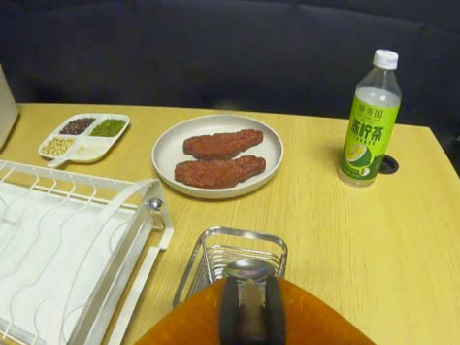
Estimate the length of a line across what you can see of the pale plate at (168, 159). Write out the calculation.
True span: about 19.9 cm
Opposite edges: (152, 156), (282, 156)
Span in pixels = 282 - 152 = 130 px
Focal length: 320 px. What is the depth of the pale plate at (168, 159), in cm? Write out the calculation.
Depth = focal length * true span / span in pixels = 320 * 19.9 / 130 = 49.0 cm
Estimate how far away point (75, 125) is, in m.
0.542
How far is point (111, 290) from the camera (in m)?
0.266
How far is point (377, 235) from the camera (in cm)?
36.1
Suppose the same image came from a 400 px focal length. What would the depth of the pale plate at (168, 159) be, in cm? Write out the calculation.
Depth = focal length * true span / span in pixels = 400 * 19.9 / 130 = 61.2 cm
